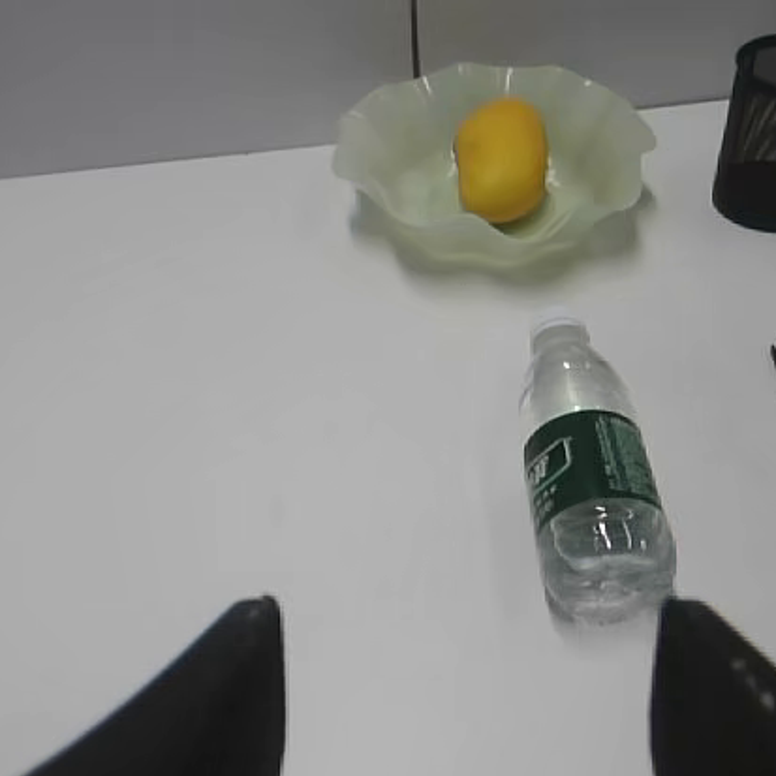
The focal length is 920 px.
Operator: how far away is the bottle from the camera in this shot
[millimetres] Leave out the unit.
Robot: 395
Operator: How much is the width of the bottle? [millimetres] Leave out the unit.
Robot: 55
